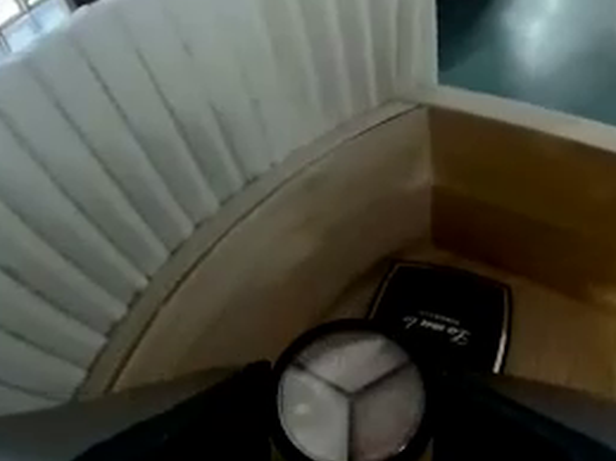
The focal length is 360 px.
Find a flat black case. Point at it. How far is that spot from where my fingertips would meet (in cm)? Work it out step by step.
Where the fingertips would meet: at (327, 364), depth ≈ 10.7 cm
Flat black case: at (443, 312), depth ≈ 16.5 cm
Forward = object depth − fingertip depth = 16.5 − 10.7 = 5.8 cm
Right of the fingertips ≈ 5.2 cm
Down from the fingertips ≈ 0.3 cm
Straight-line distance = √(forward² + right² + down²) = √(5.8² + 5.2² + 0.3²) = 7.8 cm
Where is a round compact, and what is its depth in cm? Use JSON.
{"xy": [350, 400], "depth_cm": 9.1}
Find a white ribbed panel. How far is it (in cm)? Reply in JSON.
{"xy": [143, 167], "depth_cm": 8.9}
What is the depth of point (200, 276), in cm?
11.0
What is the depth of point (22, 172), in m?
0.06
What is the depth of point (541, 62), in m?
1.25
